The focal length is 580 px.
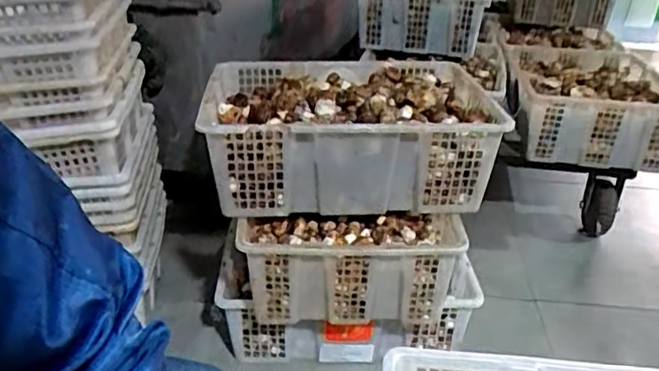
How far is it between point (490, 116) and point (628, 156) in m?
0.458

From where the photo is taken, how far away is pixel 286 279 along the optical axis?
0.933 m

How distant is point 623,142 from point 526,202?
446mm

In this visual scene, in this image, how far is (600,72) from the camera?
4.525 feet

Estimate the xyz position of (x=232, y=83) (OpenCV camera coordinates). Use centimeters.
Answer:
(-20.8, -21.9, 124.8)

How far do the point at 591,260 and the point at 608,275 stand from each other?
55 millimetres

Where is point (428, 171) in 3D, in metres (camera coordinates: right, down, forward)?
(0.163, -0.023, 0.951)

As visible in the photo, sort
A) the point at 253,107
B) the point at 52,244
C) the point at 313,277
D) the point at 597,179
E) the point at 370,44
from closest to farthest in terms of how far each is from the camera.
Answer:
the point at 52,244 < the point at 313,277 < the point at 253,107 < the point at 597,179 < the point at 370,44

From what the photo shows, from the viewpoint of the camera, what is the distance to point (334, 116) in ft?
3.354

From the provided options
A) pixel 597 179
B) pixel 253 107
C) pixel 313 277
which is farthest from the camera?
pixel 597 179

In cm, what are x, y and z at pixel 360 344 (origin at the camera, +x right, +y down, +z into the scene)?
(5.9, 30.3, 110.4)

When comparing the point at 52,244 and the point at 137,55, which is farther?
the point at 137,55

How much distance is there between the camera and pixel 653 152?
1201 mm

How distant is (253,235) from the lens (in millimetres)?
1014

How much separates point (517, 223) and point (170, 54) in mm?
1010

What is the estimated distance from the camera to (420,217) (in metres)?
1.008

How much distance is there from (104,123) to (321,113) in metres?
0.363

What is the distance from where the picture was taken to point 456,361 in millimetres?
682

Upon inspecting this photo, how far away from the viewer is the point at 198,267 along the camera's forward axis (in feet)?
5.050

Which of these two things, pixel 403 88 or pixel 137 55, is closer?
pixel 403 88

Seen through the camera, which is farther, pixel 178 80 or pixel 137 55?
pixel 178 80

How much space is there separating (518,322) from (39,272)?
1214mm

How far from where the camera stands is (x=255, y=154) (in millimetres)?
928
